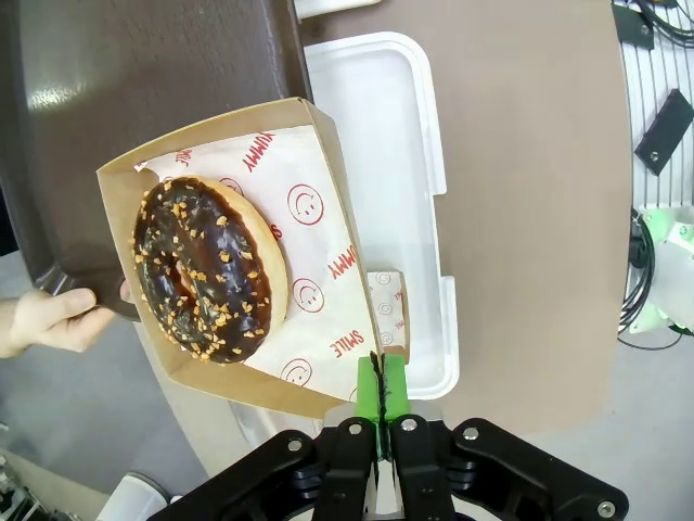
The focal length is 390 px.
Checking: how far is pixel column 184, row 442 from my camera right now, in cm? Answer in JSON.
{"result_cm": 203.7}

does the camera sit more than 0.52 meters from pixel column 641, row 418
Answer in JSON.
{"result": true}

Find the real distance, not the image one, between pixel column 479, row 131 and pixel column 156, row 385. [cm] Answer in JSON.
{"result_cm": 205.7}

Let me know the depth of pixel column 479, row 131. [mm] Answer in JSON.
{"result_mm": 403}

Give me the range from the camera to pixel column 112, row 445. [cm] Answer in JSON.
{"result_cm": 224.6}

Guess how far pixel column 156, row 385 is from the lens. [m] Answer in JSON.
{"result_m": 1.891}

